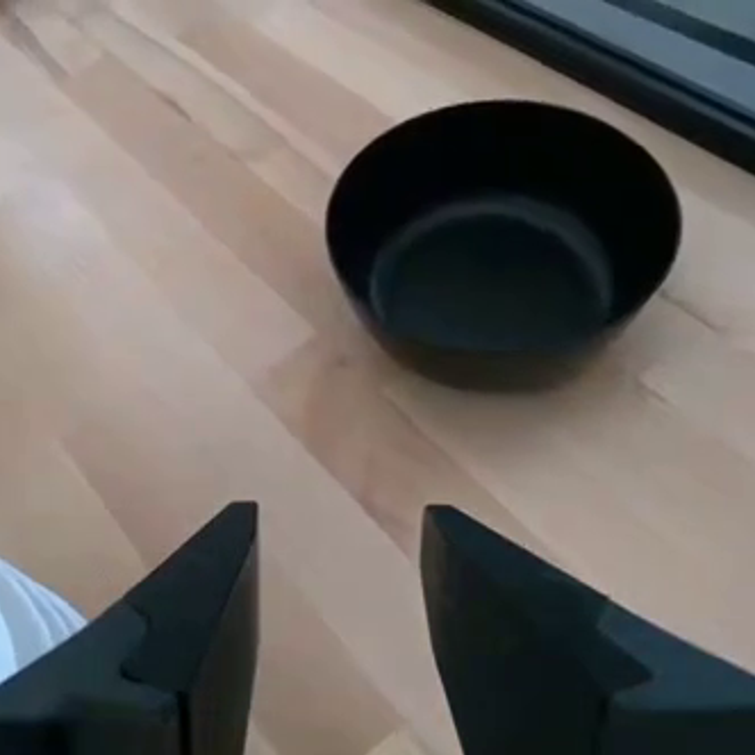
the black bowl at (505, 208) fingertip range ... 34.9 cm
